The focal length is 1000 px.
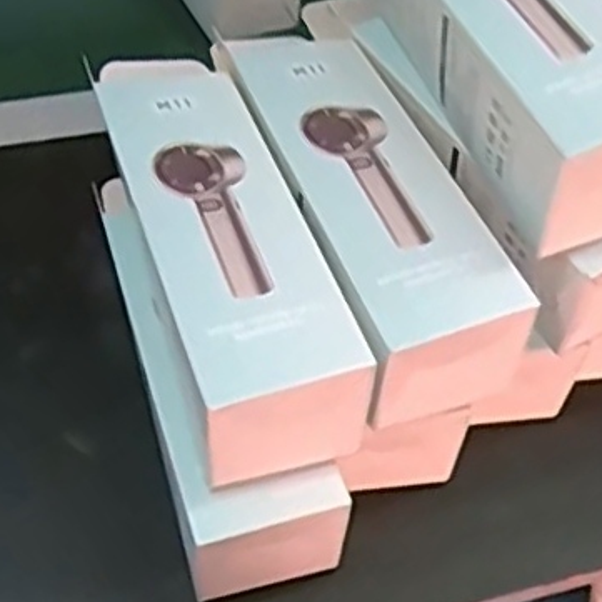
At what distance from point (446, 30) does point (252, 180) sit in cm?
9.3

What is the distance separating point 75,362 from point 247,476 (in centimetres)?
13.4

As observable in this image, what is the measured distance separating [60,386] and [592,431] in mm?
250

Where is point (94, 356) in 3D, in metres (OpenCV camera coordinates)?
(-0.097, 0.026, 0.463)

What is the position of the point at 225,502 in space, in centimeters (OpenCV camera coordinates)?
(-2.7, 7.3, 36.4)

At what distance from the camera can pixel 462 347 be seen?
35.9 centimetres

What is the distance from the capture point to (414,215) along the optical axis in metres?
0.371

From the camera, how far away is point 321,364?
328 millimetres

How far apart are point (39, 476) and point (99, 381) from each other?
2.04 inches

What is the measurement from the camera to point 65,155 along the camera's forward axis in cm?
54.0

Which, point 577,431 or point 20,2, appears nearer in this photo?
point 577,431

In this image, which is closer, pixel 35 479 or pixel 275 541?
pixel 275 541

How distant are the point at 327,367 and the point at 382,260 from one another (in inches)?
2.09

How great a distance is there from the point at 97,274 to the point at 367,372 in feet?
0.645

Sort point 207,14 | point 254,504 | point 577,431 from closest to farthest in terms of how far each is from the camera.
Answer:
point 254,504
point 577,431
point 207,14

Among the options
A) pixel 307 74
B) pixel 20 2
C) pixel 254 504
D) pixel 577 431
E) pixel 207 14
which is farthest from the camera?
pixel 20 2

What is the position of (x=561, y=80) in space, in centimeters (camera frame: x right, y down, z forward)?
(8.9, -7.6, 34.2)

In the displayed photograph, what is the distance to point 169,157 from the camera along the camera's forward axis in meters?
0.381

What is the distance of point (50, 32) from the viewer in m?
0.713

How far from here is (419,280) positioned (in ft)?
1.168

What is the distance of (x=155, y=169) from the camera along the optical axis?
0.376 metres

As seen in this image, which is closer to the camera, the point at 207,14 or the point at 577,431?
the point at 577,431

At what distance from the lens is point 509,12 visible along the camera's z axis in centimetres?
36.0
